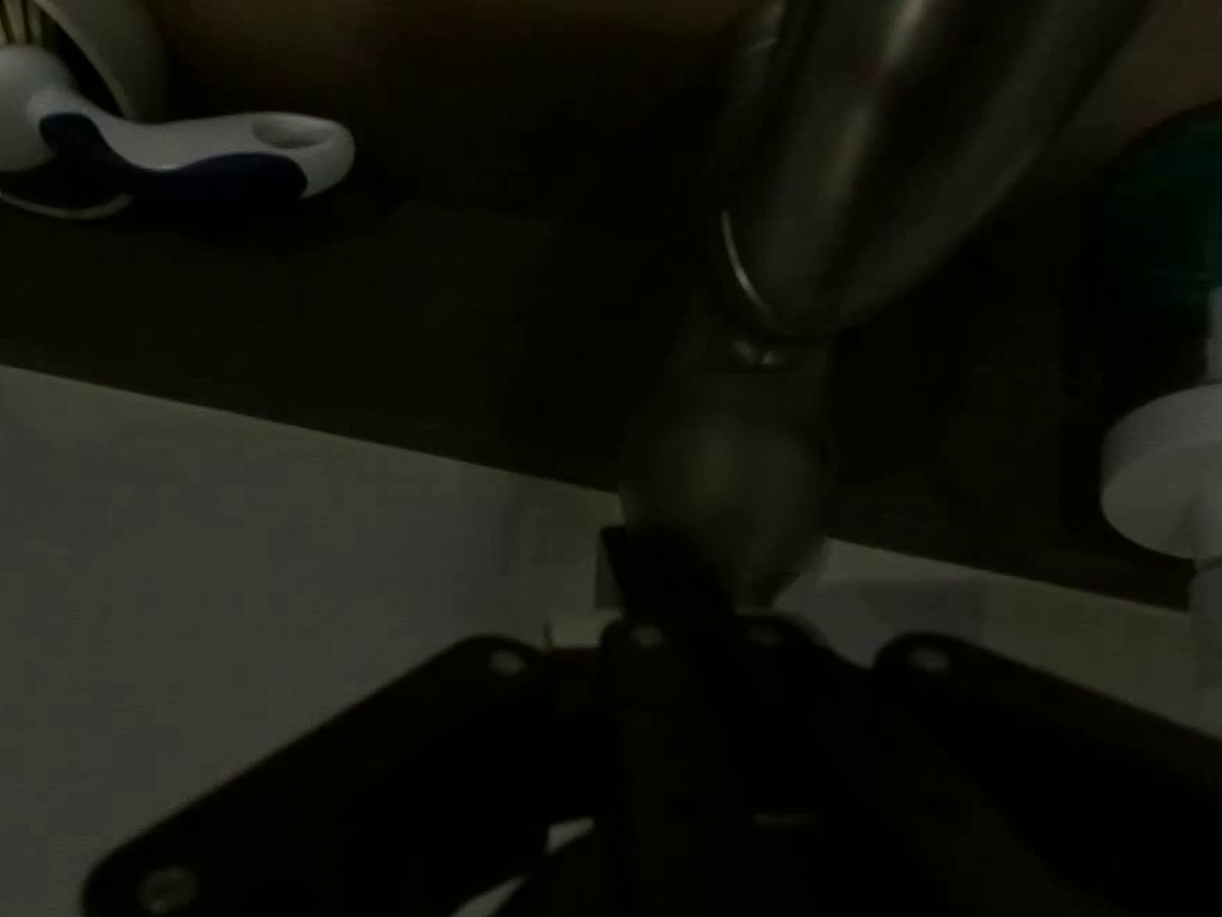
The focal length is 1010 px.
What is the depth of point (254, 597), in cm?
36.3
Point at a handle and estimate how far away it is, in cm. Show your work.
Pixel: (248, 156)
Edge pixels: (42, 135), (346, 172)
Span in pixels = sqrt((346 - 42)^2 + (172 - 135)^2) = 306 px
Actual span: about 10.8 cm
Depth = focal length * actual span / span in pixels = 1010 * 10.8 / 306 = 35.6 cm
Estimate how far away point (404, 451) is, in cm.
37.9
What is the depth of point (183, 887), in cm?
8.6
